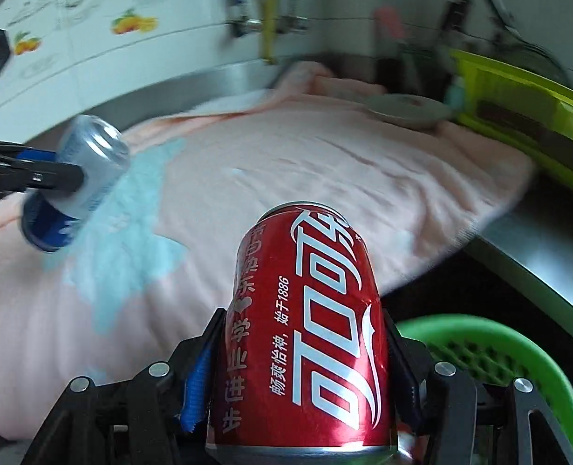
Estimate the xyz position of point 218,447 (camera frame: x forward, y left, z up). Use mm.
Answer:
(63, 20, -60)

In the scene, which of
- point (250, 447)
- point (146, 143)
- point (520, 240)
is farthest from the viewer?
point (146, 143)

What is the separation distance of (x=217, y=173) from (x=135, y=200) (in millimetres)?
119

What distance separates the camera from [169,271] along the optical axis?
24.4 cm

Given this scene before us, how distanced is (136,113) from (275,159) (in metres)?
0.354

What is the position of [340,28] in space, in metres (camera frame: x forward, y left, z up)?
(0.619, -0.138, 0.550)

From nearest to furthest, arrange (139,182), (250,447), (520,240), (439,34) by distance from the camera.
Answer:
1. (250,447)
2. (520,240)
3. (139,182)
4. (439,34)

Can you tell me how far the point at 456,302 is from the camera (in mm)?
311

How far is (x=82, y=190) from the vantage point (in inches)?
6.76

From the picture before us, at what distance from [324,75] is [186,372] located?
29.57 inches

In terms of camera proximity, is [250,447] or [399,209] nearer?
[250,447]

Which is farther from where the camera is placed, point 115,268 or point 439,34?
point 439,34

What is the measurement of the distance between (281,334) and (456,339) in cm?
22.2

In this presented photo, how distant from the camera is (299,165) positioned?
0.376 m

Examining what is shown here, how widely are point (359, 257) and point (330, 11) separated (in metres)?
0.795

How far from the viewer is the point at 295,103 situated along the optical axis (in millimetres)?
611

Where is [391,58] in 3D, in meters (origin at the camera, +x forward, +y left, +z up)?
(0.580, -0.252, 0.434)

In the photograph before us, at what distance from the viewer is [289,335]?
79 millimetres

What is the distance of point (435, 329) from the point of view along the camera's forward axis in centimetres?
21.6

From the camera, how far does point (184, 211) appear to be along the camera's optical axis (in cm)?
31.6

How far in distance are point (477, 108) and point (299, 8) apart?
1.643 feet

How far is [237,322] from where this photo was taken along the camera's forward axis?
91 mm

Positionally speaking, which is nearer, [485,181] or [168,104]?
[485,181]
